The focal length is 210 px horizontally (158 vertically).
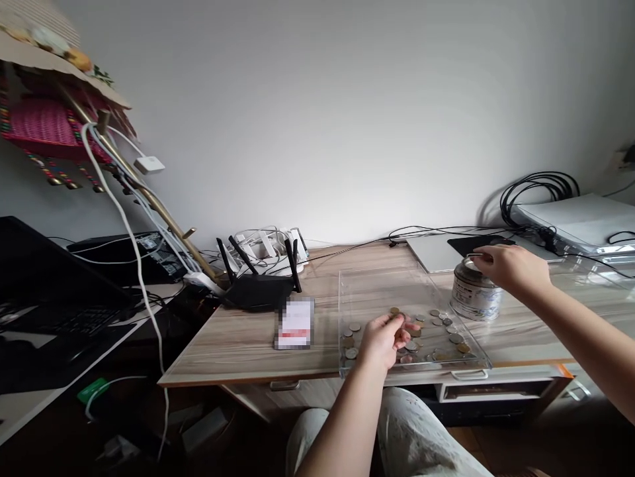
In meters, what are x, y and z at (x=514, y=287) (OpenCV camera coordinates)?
(0.284, 0.094, 0.271)

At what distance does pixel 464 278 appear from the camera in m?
0.376

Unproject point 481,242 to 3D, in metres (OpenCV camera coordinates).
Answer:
(0.550, 0.016, 0.643)

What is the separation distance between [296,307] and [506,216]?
0.828 m

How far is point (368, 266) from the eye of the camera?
0.674 meters

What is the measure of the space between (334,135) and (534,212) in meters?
1.001

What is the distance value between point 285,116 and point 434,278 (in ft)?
4.236

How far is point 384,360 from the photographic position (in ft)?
1.025

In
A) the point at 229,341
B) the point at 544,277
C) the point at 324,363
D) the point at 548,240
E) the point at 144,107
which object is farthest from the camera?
the point at 144,107

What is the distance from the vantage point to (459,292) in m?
0.403

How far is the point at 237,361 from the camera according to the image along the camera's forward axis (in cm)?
45.1

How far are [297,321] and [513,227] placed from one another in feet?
2.729

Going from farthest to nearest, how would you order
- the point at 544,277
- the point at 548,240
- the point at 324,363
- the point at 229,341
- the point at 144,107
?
the point at 144,107, the point at 548,240, the point at 229,341, the point at 324,363, the point at 544,277

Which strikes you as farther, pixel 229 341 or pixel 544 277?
pixel 229 341

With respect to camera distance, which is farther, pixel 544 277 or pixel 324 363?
pixel 324 363

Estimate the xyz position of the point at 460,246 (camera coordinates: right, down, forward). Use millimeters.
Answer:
(485, 35, 660)

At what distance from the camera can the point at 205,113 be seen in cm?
120.9

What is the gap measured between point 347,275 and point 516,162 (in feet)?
2.992

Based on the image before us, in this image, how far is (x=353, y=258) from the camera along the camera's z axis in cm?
75.2

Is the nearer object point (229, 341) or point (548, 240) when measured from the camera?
point (229, 341)

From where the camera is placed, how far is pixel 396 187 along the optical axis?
40.44 inches

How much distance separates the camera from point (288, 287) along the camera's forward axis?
0.586 m

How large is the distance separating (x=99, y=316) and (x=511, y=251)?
45.35 inches
